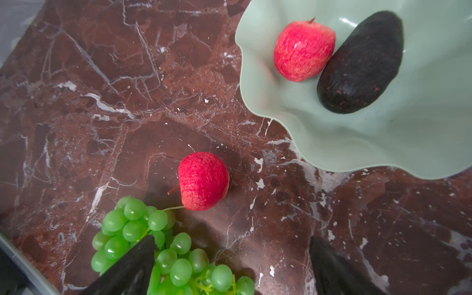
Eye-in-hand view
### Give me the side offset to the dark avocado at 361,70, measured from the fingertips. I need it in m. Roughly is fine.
Maybe 0.11 m to the right.

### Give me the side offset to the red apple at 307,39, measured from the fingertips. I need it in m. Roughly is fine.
Maybe 0.08 m to the right.

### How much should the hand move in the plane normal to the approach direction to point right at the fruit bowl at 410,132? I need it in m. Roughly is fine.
You'd move 0.17 m to the right and 0.03 m up.

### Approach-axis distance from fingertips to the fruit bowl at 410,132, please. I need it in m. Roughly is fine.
Still 0.08 m.

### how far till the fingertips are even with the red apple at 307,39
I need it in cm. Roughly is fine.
Looks like 12 cm.

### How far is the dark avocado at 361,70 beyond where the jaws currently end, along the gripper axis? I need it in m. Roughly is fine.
That'd be 0.09 m.

